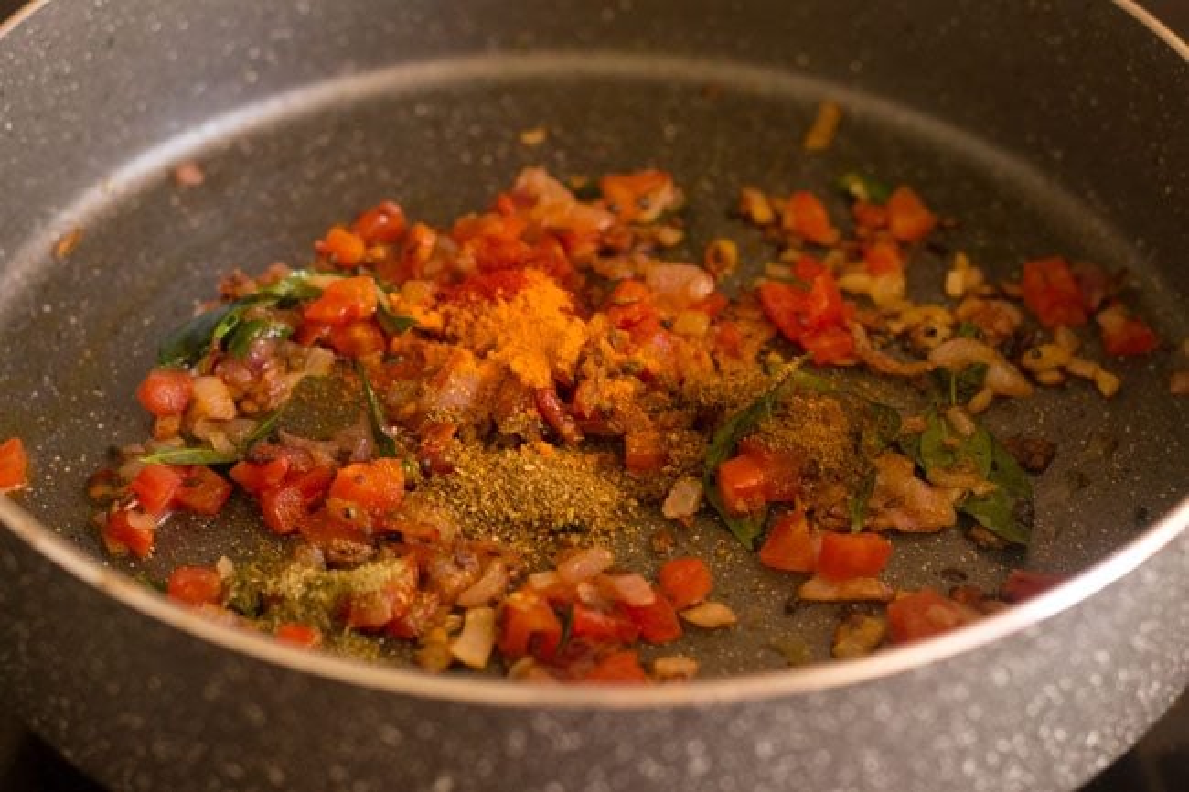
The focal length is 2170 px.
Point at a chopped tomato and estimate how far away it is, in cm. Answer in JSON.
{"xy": [811, 311], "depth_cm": 43.4}
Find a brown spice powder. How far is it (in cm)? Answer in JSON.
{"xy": [533, 494], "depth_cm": 39.7}
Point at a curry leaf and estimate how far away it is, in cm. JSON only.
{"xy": [229, 319], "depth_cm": 42.6}
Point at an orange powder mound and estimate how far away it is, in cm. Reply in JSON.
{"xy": [524, 330], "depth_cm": 41.6}
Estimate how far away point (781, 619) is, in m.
0.39
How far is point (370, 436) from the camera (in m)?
0.41
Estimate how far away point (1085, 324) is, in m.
0.44
